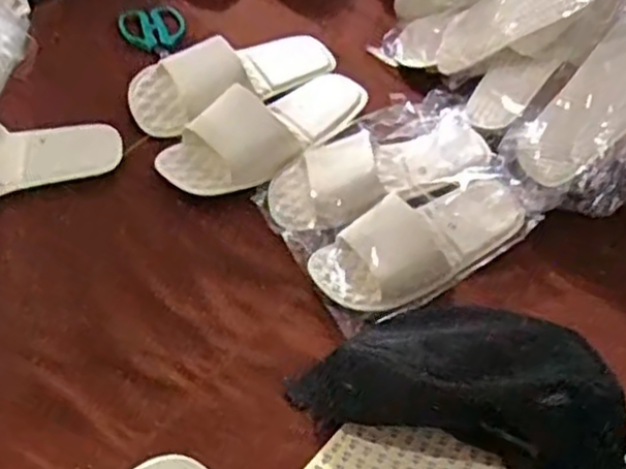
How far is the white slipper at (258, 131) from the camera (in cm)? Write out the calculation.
Edges: (179, 190), (341, 74)
True span across the line of sight ≈ 23.2 cm
Span in pixels = sqrt((341 - 179)^2 + (190 - 74)^2) = 199 px
Focal length ≈ 720 px
Depth = focal length * true span / span in pixels = 720 * 23.2 / 199 = 83.9 cm
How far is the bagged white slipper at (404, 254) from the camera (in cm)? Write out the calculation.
Edges: (333, 301), (503, 181)
True span across the line of sight ≈ 21.8 cm
Span in pixels = sqrt((503 - 333)^2 + (301 - 181)^2) = 208 px
Depth = focal length * true span / span in pixels = 720 * 21.8 / 208 = 75.5 cm
